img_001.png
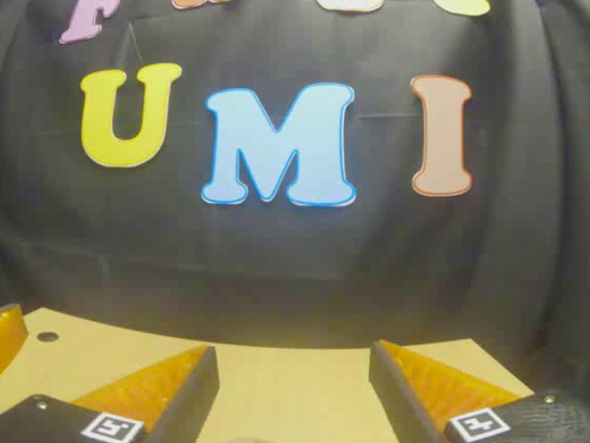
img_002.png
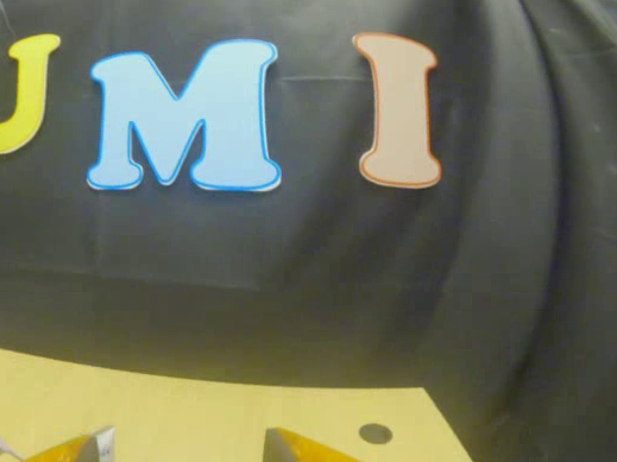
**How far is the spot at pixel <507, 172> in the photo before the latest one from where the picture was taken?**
66.5 centimeters

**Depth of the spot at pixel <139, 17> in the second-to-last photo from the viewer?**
73.9 centimeters

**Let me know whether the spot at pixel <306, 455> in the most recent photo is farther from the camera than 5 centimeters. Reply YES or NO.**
YES

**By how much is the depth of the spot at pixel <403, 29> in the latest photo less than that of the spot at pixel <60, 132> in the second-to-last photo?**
12.6 centimeters

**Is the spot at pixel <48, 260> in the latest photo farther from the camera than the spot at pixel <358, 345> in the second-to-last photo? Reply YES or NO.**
NO

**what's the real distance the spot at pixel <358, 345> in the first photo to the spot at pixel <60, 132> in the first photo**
102.1 centimeters

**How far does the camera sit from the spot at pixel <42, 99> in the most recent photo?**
58.1 centimeters

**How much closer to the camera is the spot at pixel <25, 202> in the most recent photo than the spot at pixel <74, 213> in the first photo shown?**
17.7 centimeters

